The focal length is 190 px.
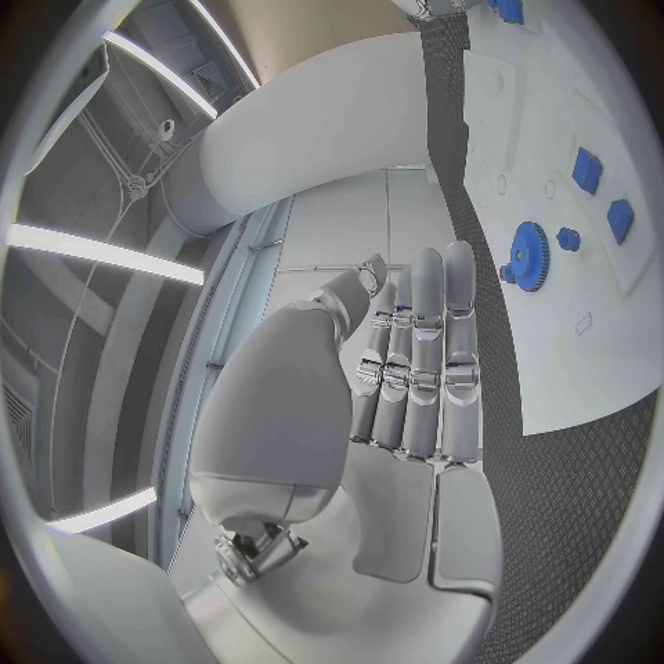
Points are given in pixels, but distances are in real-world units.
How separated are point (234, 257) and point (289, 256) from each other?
950mm

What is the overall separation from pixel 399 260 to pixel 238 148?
1.36m

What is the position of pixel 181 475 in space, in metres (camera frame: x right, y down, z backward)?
(-1.364, 1.005, -1.173)

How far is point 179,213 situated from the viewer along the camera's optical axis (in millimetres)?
1390

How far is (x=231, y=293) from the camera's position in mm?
1918

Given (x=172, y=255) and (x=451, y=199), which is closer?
(x=451, y=199)

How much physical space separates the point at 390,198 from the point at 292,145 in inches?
32.69

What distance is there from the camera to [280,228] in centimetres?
204.6

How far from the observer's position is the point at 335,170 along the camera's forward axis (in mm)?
1260

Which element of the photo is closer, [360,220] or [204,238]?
[360,220]

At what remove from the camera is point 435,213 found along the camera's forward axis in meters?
1.20

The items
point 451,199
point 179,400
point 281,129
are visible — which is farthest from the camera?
point 179,400

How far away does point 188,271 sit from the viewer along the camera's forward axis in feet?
3.80

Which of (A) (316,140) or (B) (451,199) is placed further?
(A) (316,140)

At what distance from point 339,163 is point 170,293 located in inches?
72.34

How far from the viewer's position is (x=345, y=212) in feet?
4.72

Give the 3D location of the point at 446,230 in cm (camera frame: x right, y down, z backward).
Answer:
(79.4, -59.7, -113.4)

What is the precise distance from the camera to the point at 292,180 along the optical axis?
1342 mm

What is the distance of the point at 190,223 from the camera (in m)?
1.53

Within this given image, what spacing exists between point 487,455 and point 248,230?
259.5 centimetres

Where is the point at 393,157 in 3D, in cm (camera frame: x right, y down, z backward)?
(42.0, -102.0, -108.8)

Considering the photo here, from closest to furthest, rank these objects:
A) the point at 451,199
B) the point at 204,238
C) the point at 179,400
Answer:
the point at 451,199
the point at 179,400
the point at 204,238

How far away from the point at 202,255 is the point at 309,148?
5.129 feet
